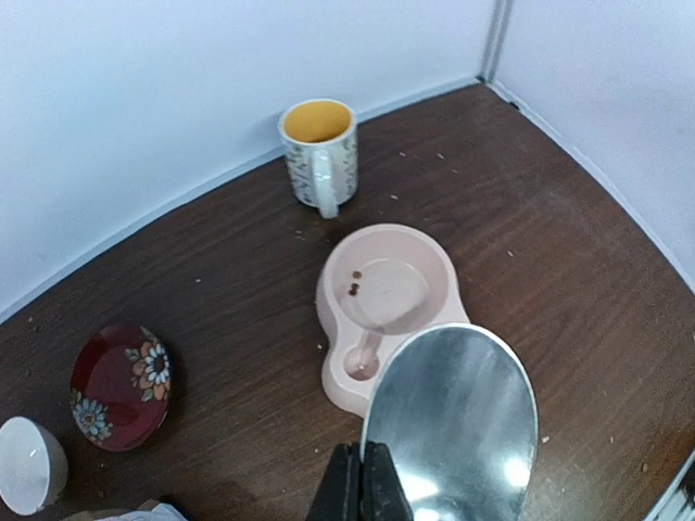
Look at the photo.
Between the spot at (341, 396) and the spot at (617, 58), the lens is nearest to the spot at (341, 396).
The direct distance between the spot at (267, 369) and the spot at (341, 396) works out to four inches.
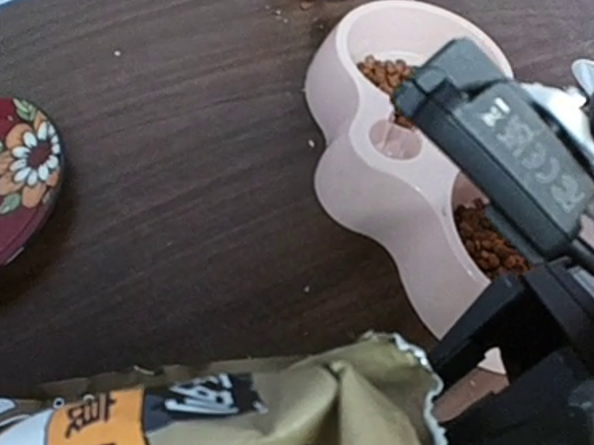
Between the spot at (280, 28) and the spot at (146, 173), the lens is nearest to the spot at (146, 173).
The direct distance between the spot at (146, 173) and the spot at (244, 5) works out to eight inches.
